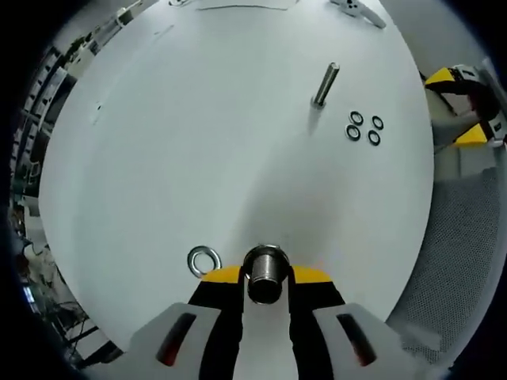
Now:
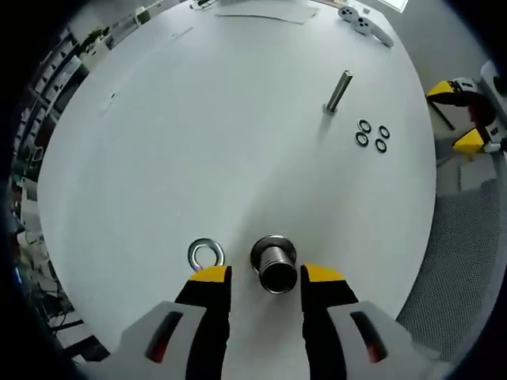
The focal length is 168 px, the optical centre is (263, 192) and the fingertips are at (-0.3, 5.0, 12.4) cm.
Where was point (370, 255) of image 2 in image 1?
[363, 251]
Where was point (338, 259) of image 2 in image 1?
[330, 257]
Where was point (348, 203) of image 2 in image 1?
[340, 201]
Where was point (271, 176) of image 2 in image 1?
[260, 179]
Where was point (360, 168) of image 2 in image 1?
[353, 163]
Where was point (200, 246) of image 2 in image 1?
[198, 253]
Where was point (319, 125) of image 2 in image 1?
[307, 120]
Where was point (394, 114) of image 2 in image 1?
[388, 102]
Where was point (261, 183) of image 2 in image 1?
[251, 186]
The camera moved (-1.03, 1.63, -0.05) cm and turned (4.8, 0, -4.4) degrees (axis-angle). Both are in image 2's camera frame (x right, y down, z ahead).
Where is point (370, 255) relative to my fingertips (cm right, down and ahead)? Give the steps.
Same point in image 1: (363, 251)
Lens distortion: large, but it mostly cancels out here
With the camera's turn undone = (363, 251) rotated by (-4.8, 0, 4.4) degrees = (361, 275)
Parallax in y = 275 − 255 = 20 px
Pixels from centre = 275 − 192 = 83 px
Depth = (focal length × move down − pixels from centre × move ahead) ÷ parallax = (168 × 1.63 − 83 × (-0.05)) ÷ 20 = (273.84 − (-4.15)) ÷ 20 = 277.99 ÷ 20 = 13.9 cm
Right of the camera ≈ 11.0 cm
Down from the camera ≈ 6.5 cm
Offset = (right, down, depth) − fingertips = (11.0, 6.5, 13.9) − (-0.3, 5.0, 12.4) = (11.3, 1.5, 1.5) cm
Is that point where the fingertips would close? no
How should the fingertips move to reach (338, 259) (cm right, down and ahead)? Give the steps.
Same point in image 1: (330, 257)
Lens distortion: large, but it mostly cancels out here
With the camera's turn undone = (330, 257) rotated by (-4.8, 0, 4.4) degrees = (327, 279)
Parallax in y = 279 − 259 = 20 px
Pixels from centre = 279 − 192 = 87 px
Depth = (focal length × move down − pixels from centre × move ahead) ÷ parallax = (168 × 1.63 − 87 × (-0.05)) ÷ 20 = (273.84 − (-4.35)) ÷ 20 = 278.19 ÷ 20 = 13.9 cm
Right of the camera ≈ 7.1 cm
Down from the camera ≈ 6.3 cm
Offset = (right, down, depth) − fingertips = (7.1, 6.3, 13.9) − (-0.3, 5.0, 12.4) = (7.4, 1.3, 1.5) cm
Is that point where the fingertips would close? no
